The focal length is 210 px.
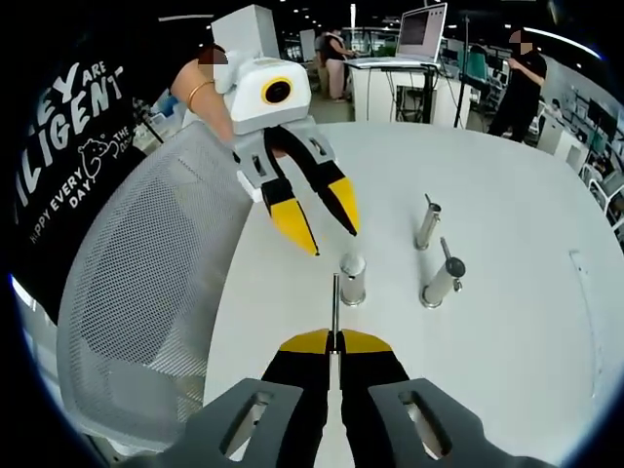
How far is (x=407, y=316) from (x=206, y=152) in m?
0.343

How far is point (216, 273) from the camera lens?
0.286 m

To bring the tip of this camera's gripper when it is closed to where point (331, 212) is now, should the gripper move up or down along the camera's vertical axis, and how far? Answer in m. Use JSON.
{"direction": "up", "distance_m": 0.085}

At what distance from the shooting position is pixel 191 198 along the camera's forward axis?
0.248 m

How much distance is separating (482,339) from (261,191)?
0.256m

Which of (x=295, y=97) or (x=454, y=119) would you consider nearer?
(x=295, y=97)

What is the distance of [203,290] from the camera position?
0.265 metres

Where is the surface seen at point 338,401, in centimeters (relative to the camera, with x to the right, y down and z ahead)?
(1.2, 14.1, 13.9)

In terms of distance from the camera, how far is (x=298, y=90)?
142 mm

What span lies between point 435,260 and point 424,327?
80 millimetres

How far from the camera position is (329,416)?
13.0 centimetres

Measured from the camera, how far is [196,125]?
0.236m

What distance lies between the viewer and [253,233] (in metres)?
0.271

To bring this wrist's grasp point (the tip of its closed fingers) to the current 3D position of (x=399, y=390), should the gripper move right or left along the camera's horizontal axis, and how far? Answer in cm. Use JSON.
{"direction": "right", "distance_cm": 2.0}

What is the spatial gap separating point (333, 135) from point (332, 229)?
0.956ft

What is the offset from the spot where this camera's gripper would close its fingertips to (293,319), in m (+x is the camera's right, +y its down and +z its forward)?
(-0.035, 0.018, 0.068)

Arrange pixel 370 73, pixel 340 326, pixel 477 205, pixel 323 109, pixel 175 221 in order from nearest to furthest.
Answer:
pixel 340 326
pixel 175 221
pixel 477 205
pixel 370 73
pixel 323 109

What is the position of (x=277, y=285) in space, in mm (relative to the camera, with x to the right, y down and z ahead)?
(-52, 50, 219)

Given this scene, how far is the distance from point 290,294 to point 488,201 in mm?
337

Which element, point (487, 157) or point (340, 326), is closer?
point (340, 326)

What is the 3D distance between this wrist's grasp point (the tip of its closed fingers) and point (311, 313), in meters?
0.073

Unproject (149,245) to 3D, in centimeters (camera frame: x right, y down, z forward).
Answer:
(-22.5, 0.8, 19.5)

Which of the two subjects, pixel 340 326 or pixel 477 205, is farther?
pixel 477 205

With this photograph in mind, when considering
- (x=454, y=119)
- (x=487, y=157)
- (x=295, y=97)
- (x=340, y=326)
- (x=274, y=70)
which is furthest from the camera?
(x=454, y=119)

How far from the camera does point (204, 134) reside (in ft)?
0.817

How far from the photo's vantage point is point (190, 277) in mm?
247

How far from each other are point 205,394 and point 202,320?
0.456 ft
